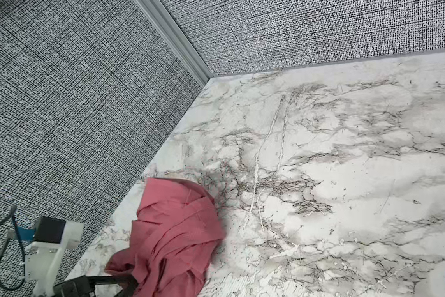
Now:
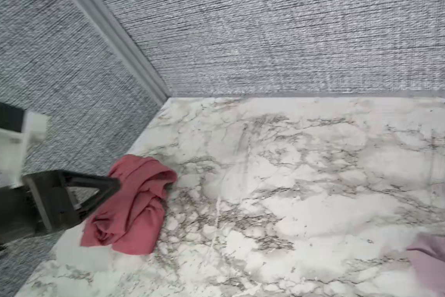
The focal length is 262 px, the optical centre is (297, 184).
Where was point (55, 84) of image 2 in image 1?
[111, 67]
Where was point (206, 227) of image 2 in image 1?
[244, 193]
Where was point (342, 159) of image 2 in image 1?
[385, 121]
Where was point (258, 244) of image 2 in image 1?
[296, 208]
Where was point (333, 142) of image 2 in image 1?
[375, 105]
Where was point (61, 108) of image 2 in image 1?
[117, 89]
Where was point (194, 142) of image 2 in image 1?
[233, 116]
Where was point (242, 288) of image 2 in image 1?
[279, 249]
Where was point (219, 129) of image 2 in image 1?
[257, 102]
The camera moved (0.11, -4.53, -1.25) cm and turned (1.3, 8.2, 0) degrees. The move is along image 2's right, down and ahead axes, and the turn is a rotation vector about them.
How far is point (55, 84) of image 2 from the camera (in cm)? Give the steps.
In image 1: (111, 67)
Lens distortion: small, but non-square pixels can throw off triangulation
Estimated depth: about 59.5 cm
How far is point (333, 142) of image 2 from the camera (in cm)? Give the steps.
In image 1: (375, 105)
Lens distortion: small, but non-square pixels can throw off triangulation
Estimated depth: about 48.7 cm
